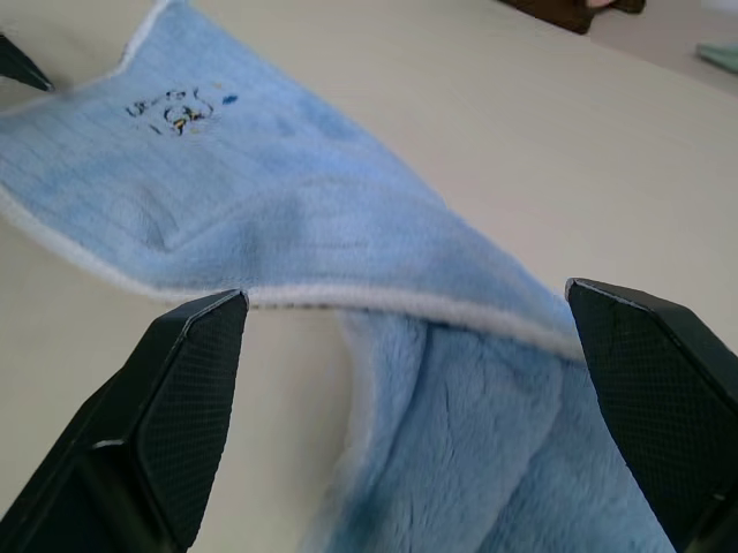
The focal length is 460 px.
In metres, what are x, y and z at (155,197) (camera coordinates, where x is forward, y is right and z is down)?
(0.215, -0.099, -0.037)

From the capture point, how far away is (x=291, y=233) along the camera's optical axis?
194 mm

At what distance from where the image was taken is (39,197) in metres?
0.22

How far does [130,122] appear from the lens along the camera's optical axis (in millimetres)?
260

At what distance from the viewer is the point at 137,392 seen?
0.06 metres

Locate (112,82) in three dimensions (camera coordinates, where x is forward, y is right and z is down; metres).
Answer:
(0.292, -0.163, -0.126)

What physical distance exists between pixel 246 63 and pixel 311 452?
268 mm

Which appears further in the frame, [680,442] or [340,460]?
[340,460]

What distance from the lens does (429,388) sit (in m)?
0.15

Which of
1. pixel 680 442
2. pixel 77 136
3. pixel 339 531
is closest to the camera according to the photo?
pixel 680 442

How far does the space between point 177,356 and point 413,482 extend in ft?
0.30

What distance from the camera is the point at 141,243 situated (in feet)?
0.65

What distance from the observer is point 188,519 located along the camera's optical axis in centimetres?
7.0

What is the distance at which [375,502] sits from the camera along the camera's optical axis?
13.1 cm

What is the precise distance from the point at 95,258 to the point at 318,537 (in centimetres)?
14.8

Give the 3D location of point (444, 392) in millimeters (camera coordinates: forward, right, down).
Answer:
(147, 26, 38)

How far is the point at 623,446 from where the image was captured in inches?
3.22

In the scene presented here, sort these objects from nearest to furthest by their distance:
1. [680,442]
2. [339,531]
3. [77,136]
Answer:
1. [680,442]
2. [339,531]
3. [77,136]

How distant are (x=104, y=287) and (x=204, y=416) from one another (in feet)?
0.45

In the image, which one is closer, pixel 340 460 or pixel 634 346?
pixel 634 346

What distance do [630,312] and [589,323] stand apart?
0.01 metres

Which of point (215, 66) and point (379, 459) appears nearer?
point (379, 459)

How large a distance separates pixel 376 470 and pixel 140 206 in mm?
160
